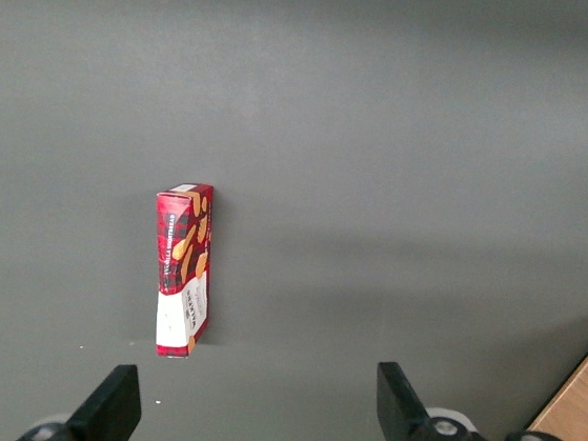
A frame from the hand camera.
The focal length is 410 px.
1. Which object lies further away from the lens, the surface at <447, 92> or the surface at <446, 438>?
the surface at <447, 92>
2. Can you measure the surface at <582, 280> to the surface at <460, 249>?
179 mm
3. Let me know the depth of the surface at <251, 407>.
606 mm
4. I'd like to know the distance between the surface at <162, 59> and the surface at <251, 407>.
500 mm
